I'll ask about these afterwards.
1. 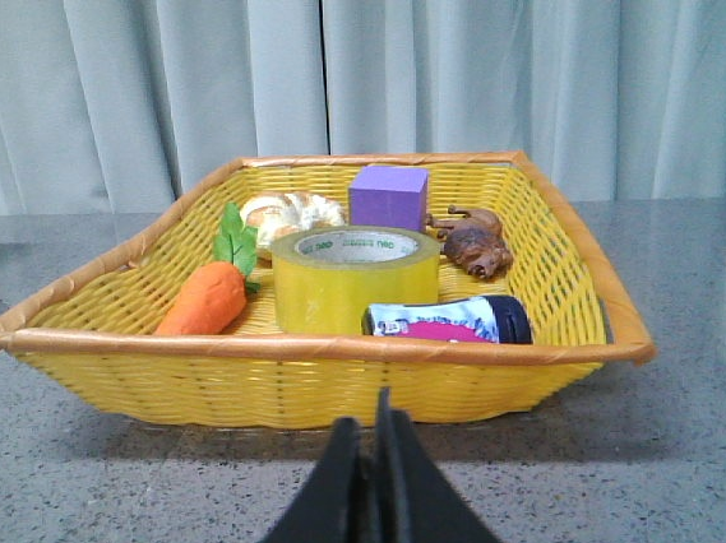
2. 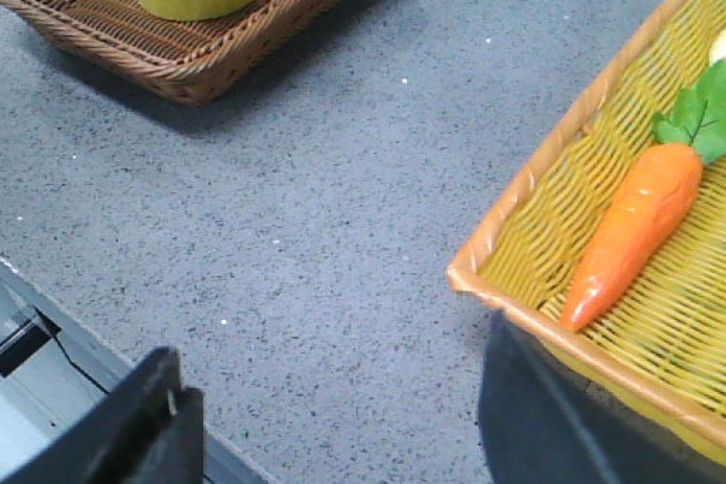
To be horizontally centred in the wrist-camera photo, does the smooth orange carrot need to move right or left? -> left
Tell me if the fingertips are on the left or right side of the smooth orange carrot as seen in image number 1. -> right
